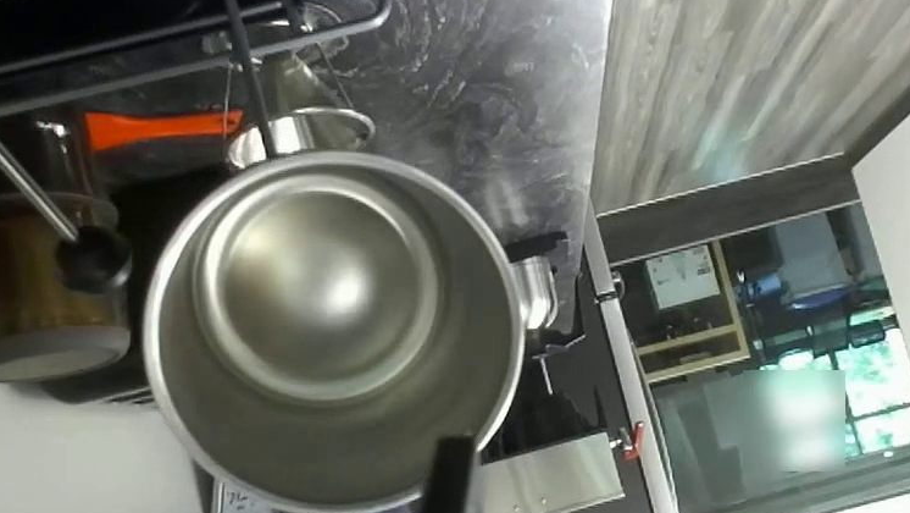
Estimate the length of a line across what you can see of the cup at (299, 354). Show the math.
Actual size ≈ 9.3 cm
Opposite edges: (182, 442), (481, 220)
Size in pixels = √((481 − 182)² + (442 − 220)²) = 372 px
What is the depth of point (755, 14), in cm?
318.6
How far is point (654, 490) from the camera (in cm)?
344.9
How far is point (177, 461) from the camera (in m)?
1.11
